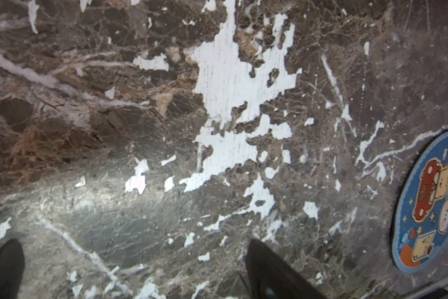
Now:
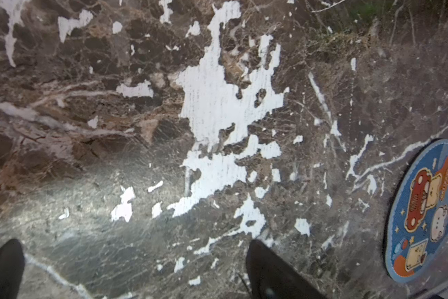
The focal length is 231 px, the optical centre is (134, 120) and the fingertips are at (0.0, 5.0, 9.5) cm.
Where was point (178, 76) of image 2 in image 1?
[193, 51]
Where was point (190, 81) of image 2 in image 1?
[204, 57]
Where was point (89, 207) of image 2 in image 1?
[104, 176]
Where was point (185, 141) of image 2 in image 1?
[198, 117]
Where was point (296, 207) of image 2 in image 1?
[305, 190]
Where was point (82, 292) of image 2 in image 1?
[96, 261]
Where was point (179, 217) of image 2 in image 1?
[190, 193]
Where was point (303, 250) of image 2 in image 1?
[310, 233]
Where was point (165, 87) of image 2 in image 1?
[180, 62]
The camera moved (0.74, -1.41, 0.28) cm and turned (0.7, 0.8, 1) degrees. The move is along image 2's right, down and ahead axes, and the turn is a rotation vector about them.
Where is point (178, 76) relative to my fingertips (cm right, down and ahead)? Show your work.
In image 1: (193, 51)
Lens distortion: small, but non-square pixels can throw off triangulation
Depth ~ 14.7 cm
Right of the camera ~ 2.8 cm
Down from the camera ~ -2.6 cm
Offset = (right, down, depth) - fingertips = (2.8, -2.6, 14.7) - (0.0, 5.0, 9.5) = (2.8, -7.6, 5.2) cm
Between the fingers? no
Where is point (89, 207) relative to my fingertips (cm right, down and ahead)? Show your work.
In image 1: (104, 176)
Lens distortion: small, but non-square pixels can throw off triangulation
Depth ~ 13.8 cm
Right of the camera ~ -2.7 cm
Down from the camera ~ 4.9 cm
Offset = (right, down, depth) - fingertips = (-2.7, 4.9, 13.8) - (0.0, 5.0, 9.5) = (-2.7, -0.1, 4.3) cm
Between the fingers? no
